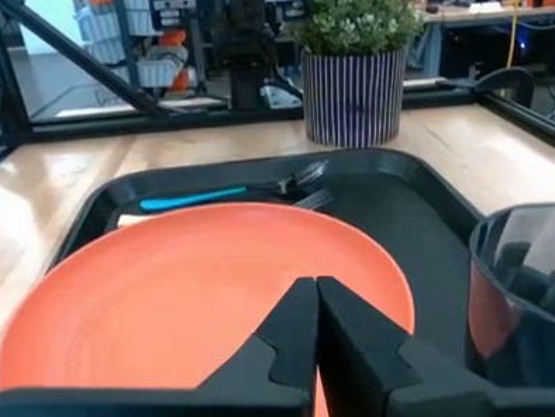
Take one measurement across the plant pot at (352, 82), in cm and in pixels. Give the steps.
True span ~ 12.0 cm
Opposite edges: (305, 101), (402, 97)
Apparent span = sqrt((402 - 305)**2 + (101 - 97)**2) = 97 px
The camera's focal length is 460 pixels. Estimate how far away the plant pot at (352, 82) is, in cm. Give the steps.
Depth = focal length * true span / apparent span = 460 * 12.0 / 97 = 56.9 cm
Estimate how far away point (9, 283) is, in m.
0.371
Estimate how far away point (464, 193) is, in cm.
44.5
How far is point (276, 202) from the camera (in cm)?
45.9
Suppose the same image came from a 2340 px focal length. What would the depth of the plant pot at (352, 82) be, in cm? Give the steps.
Depth = focal length * true span / apparent span = 2340 * 12.0 / 97 = 289.5 cm
